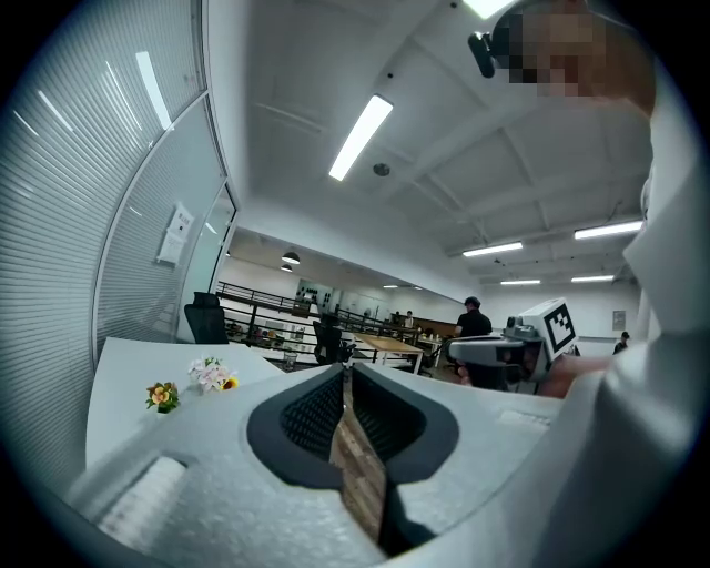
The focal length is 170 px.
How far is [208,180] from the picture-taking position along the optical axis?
3.802 ft

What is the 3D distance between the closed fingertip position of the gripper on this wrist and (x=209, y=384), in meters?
0.71

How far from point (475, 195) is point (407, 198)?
53.97 inches

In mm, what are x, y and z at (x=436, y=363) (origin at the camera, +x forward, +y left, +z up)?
(3940, -2257, -2171)

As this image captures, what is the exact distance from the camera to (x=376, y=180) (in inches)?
115.37

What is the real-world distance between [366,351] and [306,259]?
2747mm

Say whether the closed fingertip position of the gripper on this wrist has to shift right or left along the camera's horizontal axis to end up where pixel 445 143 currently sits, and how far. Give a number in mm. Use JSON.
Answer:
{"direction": "right", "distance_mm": 1346}

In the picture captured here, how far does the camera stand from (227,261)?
3.99 metres

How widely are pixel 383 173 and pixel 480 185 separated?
2.14 metres

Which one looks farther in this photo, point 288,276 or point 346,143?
point 288,276

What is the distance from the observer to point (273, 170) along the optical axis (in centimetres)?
268.2

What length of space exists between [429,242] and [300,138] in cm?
399.3

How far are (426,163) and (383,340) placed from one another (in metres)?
3.21

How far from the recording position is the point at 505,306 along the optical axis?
4.36 m

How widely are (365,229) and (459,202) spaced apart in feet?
6.77

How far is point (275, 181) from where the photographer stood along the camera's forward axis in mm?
2706

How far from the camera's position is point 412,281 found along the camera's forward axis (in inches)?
160.41

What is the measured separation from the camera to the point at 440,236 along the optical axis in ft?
14.04

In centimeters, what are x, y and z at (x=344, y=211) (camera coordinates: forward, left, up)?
(331.2, 14.6, 145.7)

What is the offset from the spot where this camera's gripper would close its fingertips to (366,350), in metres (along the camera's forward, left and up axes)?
(3.636, -0.343, -1.538)

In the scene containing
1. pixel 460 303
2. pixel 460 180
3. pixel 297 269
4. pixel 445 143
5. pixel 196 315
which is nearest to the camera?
pixel 196 315

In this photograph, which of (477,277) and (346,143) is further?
(477,277)

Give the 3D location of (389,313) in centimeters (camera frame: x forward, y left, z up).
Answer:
(515.5, -120.4, -99.4)

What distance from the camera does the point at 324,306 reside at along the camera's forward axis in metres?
4.50

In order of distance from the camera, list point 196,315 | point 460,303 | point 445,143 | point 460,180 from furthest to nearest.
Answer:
1. point 460,303
2. point 460,180
3. point 445,143
4. point 196,315

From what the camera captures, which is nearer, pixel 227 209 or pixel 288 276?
pixel 227 209

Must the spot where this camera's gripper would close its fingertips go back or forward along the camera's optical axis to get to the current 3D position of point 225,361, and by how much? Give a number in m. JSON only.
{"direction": "forward", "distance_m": 0.747}
